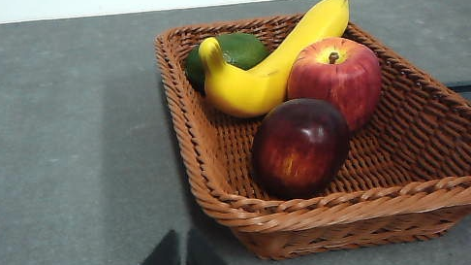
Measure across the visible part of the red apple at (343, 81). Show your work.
Actual span ≈ 6.7 cm
Edges: (296, 58), (378, 98)
Span in pixels = √((378 − 296)² + (98 − 58)²) = 91 px
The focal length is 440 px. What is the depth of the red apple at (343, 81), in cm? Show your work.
Distance from the camera = focal length × actual span ÷ span in pixels = 440 × 6.7 ÷ 91 = 32.4 cm
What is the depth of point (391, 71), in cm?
35.1
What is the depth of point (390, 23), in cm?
60.5
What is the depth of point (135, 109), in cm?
43.2
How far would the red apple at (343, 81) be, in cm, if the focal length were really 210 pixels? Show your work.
Distance from the camera = focal length × actual span ÷ span in pixels = 210 × 6.7 ÷ 91 = 15.5 cm
